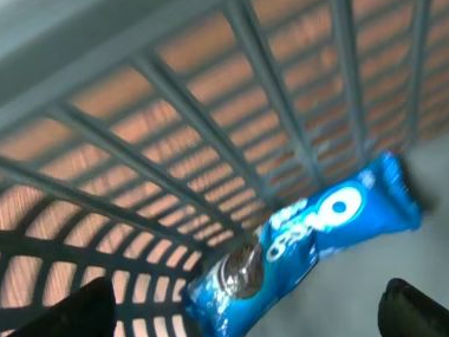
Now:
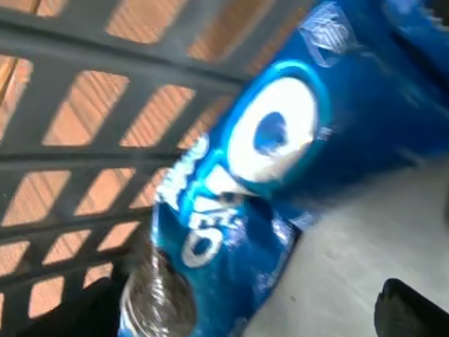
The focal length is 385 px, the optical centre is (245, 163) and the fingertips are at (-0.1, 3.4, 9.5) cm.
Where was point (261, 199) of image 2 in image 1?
[318, 234]
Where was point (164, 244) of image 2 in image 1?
[263, 243]
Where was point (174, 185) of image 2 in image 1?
[282, 216]
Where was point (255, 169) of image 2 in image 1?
[327, 219]
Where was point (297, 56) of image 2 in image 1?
[356, 181]
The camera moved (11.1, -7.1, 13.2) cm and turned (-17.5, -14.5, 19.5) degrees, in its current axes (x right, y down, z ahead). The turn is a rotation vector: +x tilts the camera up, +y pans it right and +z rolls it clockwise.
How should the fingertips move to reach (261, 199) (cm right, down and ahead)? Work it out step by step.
In image 1: (318, 234)
Lens distortion: small
Corrected for the turn = (318, 234) rotated by (17.5, 14.5, -19.5) degrees = (427, 69)
Disparity in x = 427 − 261 = 166 px
Pixels from centre = 427 − 245 = 182 px
Depth = (focal length × move right − pixels from centre × move ahead) ÷ disparity = (385 × 11.1 − 182 × 13.2) ÷ 166 = (4273.5 − 2402.4) ÷ 166 = 1871.1 ÷ 166 = 11.3 cm
Right of the camera = (x − centre x) × depth ÷ focal length = (261 − 245) × 11.3 ÷ 385 = 0.5 cm
Down from the camera = (y − centre y) × depth ÷ focal length = (199 − 163) × 11.3 ÷ 385 = 1.1 cm
Offset = (right, down, depth) − fingertips = (0.5, 1.1, 11.3) − (-0.1, 3.4, 9.5) = (0.6, -2.3, 1.8) cm
If I closed now, would that point be between the fingertips? no
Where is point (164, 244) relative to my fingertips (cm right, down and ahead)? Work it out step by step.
In image 1: (263, 243)
Lens distortion: small
Corrected for the turn = (263, 243) rotated by (17.5, 14.5, -19.5) degrees = (369, 99)
Disparity in x = 369 − 164 = 205 px
Pixels from centre = 369 − 245 = 124 px
Depth = (focal length × move right − pixels from centre × move ahead) ÷ disparity = (385 × 11.1 − 124 × 13.2) ÷ 205 = (4273.5 − 1636.8) ÷ 205 = 2636.7 ÷ 205 = 12.9 cm
Right of the camera = (x − centre x) × depth ÷ focal length = (164 − 245) × 12.9 ÷ 385 = -2.7 cm
Down from the camera = (y − centre y) × depth ÷ focal length = (244 − 163) × 12.9 ÷ 385 = 2.7 cm
Offset = (right, down, depth) − fingertips = (-2.7, 2.7, 12.9) − (-0.1, 3.4, 9.5) = (-2.6, -0.7, 3.4) cm
If I closed now, would that point be between the fingertips? no
